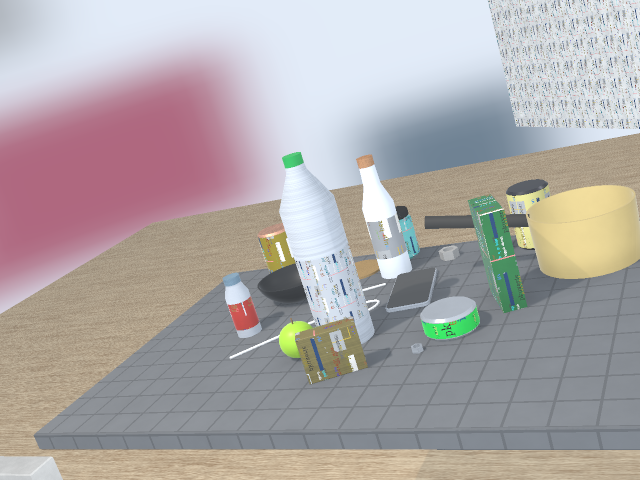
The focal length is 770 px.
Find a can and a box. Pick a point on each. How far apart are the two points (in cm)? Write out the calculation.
Can: pixel (450, 318), depth ~ 112.1 cm
Box: pixel (497, 253), depth ~ 113.6 cm
Gap in the image plane ~ 11.8 cm
Depth gap = 113.6 - 112.1 = 1.5 cm
Total distance = sqrt(gap in the image plane**2 + depth gap**2) = sqrt(11.8**2 + 1.5**2) = 11.9 cm
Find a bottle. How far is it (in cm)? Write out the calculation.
Location: (321, 249)
Edge pixels: (294, 258), (347, 242)
Size in pixels = sqrt((347 - 294)**2 + (258 - 242)**2) = 55 px
Physical size ~ 8.4 cm
Depth = focal length * physical size / size in pixels = 770 * 8.4 / 55 = 117.6 cm
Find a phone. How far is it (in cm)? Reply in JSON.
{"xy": [412, 290], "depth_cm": 133.8}
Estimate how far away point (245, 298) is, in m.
1.366
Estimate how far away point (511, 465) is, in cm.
232.4
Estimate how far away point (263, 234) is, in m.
1.592
